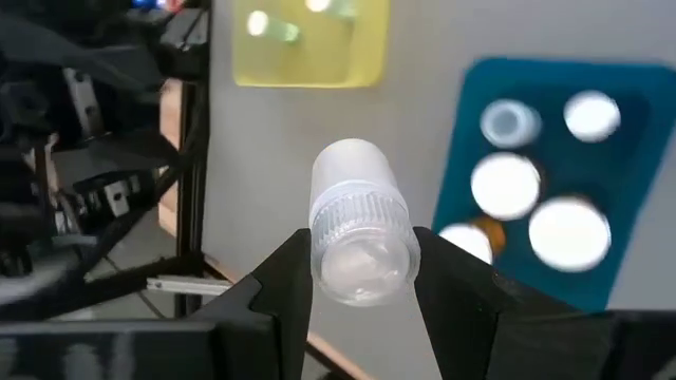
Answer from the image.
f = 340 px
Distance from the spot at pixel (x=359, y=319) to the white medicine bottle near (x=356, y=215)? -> A straight line from the white medicine bottle near (x=356, y=215) to the spot at pixel (x=359, y=319) would be 0.390 metres long.
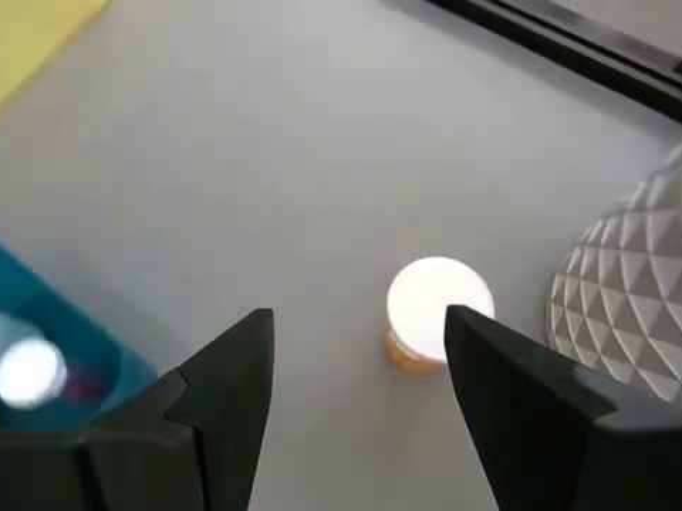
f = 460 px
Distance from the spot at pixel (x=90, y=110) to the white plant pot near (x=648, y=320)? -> A straight line from the white plant pot near (x=648, y=320) to the spot at pixel (x=90, y=110) would be 0.350 metres long.
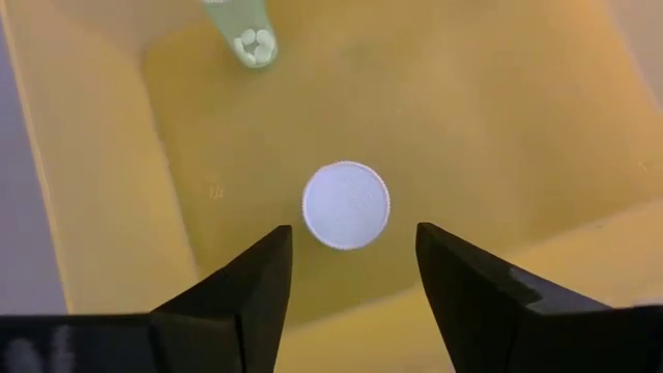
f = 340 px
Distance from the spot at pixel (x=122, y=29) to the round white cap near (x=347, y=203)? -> A straight line from the round white cap near (x=347, y=203) to the spot at pixel (x=122, y=29) would be 0.147 metres long.
